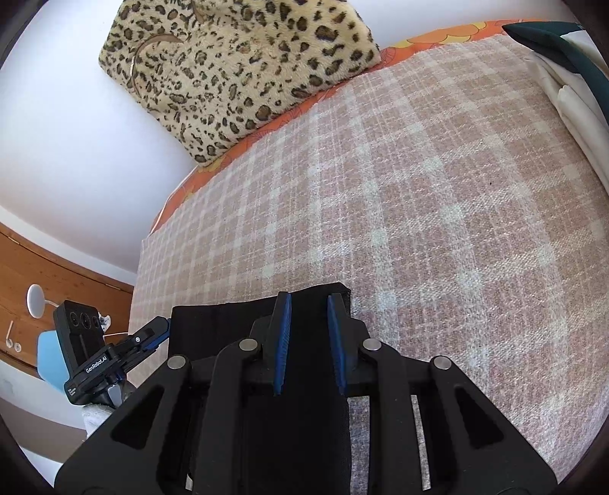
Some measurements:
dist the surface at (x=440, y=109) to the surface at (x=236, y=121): 285 mm.
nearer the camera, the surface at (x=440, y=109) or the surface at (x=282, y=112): The surface at (x=440, y=109).
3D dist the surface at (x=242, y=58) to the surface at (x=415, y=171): 278 mm.
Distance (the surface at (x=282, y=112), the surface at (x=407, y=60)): 181 mm.
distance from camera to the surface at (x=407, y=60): 183 mm.
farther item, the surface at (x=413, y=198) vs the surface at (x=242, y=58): The surface at (x=242, y=58).
